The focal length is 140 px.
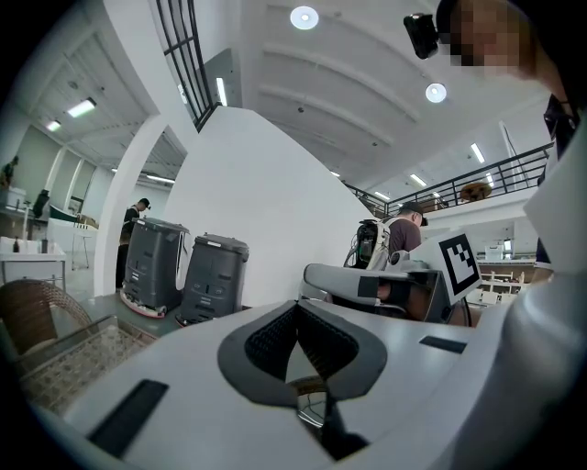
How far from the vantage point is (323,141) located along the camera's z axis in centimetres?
512.6

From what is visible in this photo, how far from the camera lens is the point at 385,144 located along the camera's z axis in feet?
14.20

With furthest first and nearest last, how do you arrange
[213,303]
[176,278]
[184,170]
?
1. [184,170]
2. [176,278]
3. [213,303]

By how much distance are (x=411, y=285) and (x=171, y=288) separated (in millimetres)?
1935

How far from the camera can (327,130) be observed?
454.3 centimetres

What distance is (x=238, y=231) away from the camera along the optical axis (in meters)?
1.90

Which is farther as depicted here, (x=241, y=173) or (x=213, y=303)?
(x=241, y=173)

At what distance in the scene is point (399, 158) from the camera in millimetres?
4159

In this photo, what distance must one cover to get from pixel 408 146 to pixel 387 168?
1292 mm

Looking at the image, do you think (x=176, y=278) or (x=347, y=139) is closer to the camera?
(x=176, y=278)

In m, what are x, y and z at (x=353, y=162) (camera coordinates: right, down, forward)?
(2.810, -3.401, 5.781)

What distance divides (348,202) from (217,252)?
217.9 cm

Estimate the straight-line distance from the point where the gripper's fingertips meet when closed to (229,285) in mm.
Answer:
1320

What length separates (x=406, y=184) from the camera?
5.41 meters

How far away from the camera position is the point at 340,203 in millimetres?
2315

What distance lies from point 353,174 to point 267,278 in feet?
22.96

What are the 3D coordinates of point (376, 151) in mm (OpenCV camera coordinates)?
(3466, -3495, 4782)

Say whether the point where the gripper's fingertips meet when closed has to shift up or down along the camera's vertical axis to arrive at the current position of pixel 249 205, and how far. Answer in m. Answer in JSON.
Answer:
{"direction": "up", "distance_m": 0.485}

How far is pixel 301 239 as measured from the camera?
2.08 meters

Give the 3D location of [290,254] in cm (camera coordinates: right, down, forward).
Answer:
(-5.0, 30.1, 202.0)

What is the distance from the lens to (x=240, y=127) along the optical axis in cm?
204.9

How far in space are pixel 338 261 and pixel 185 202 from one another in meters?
2.58

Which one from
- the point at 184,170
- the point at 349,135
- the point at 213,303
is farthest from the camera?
the point at 349,135

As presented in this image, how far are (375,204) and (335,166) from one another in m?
3.08

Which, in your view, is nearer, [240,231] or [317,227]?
[240,231]

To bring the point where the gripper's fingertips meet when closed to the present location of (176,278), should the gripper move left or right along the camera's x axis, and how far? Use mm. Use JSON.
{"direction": "left", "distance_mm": 1373}

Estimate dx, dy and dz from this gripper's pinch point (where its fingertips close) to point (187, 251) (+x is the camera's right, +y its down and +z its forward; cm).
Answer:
(-135.1, 15.9, 139.0)
